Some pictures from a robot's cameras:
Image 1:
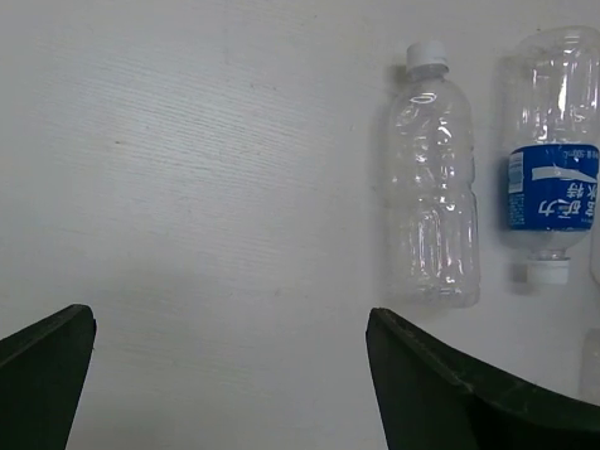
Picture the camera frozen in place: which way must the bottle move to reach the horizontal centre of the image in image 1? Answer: left
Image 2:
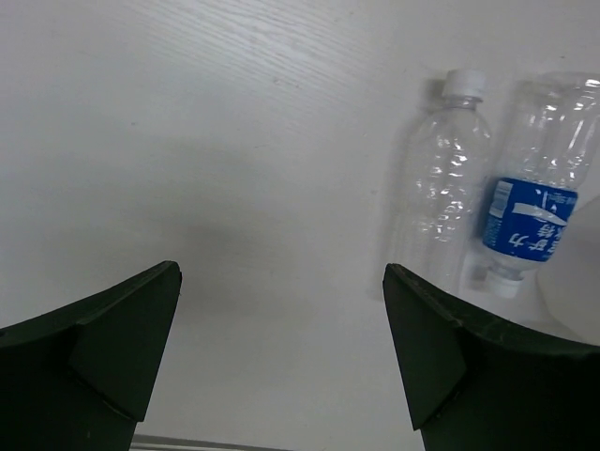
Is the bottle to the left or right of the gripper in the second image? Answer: right
